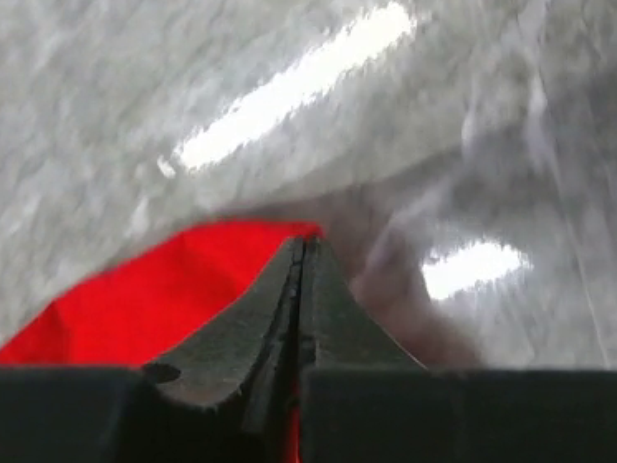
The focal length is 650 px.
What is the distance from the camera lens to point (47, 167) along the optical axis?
214mm

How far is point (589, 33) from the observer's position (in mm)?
131

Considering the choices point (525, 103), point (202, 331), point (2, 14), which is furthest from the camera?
point (2, 14)

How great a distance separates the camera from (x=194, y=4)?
168 mm

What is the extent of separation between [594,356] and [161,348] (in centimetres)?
13.4

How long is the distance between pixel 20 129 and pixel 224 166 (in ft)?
0.25

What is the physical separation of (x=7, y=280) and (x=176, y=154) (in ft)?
0.33

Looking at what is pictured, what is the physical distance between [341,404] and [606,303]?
0.14m

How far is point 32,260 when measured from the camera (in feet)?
0.77

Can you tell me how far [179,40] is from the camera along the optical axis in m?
0.17

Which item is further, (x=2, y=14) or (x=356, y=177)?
(x=2, y=14)

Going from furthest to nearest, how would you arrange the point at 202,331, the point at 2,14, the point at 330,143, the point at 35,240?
the point at 35,240, the point at 2,14, the point at 330,143, the point at 202,331

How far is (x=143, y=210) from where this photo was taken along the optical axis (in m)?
0.20

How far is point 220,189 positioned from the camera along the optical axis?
0.19 meters

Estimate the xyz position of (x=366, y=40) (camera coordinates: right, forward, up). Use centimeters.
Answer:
(1.4, 15.2, 4.6)

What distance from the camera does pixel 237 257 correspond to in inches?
7.58

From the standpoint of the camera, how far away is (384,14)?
0.15 metres

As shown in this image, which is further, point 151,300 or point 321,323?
point 151,300

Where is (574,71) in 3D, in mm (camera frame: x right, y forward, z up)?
(57, 135, 34)

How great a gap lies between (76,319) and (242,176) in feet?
0.31

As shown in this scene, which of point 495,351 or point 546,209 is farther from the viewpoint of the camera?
point 495,351

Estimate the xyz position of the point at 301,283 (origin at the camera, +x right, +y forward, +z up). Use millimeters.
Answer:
(-1, 115, -9)
